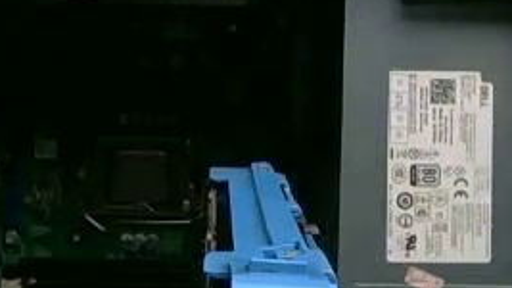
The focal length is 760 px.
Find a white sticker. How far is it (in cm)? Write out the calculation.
Pixel: (440, 110)
Opposite edges: (439, 72), (439, 262)
Span in pixels = 262 - 72 = 190 px
Physical span ~ 7.7 cm
Distance = focal length * physical span / span in pixels = 760 * 7.7 / 190 = 30.8 cm
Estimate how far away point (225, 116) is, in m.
0.448
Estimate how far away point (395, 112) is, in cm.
30.6
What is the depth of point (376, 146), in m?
0.307
